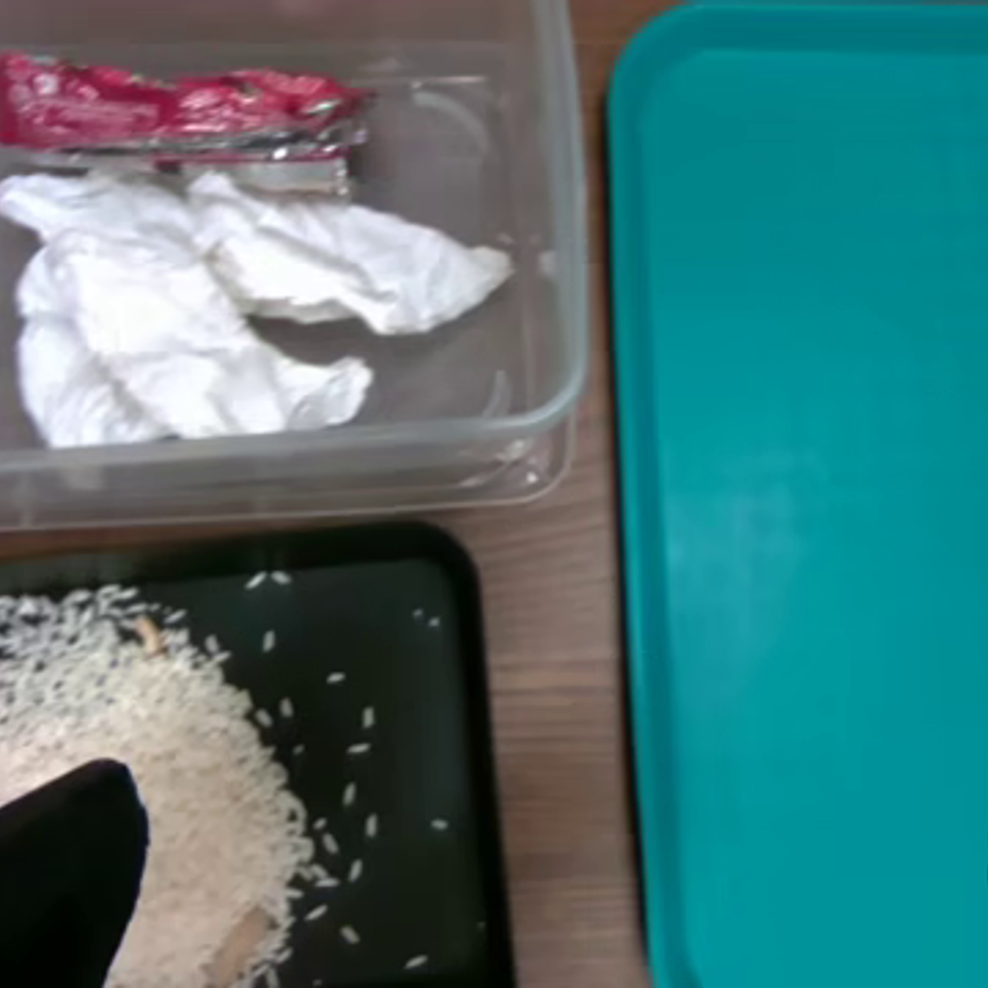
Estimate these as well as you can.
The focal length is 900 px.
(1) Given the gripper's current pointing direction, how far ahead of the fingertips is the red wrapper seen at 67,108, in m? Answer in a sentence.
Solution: In the pointing direction, the distance still to close between the jaws and the red wrapper seen at 67,108 is 0.260 m.
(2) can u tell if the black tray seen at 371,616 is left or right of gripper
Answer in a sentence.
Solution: To reach the black tray seen at 371,616, the hand has to go left.
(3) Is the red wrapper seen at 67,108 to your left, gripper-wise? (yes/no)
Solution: yes
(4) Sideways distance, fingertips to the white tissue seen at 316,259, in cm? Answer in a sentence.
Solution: Taken left-right from the claw, the white tissue seen at 316,259 is located 8.7 cm left.
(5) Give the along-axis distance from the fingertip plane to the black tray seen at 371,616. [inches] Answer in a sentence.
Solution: The fingertips would draw level with the black tray seen at 371,616 after a forward move of 8.0 in.
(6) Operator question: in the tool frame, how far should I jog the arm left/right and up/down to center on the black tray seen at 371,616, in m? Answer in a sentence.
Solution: Aligning the claw with the black tray seen at 371,616 in the gripper's frame takes 0.074 m left and 0.112 m down.
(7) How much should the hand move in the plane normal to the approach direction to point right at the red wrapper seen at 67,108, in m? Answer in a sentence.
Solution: In gripper coordinates, pointing the fingers straight at the red wrapper seen at 67,108 calls for a shift of 0.174 m left and 0.058 m up.
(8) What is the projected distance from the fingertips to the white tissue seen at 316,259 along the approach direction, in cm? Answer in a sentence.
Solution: Measured along the approach axis, the fingertips are short of the white tissue seen at 316,259 by 23.7 cm.
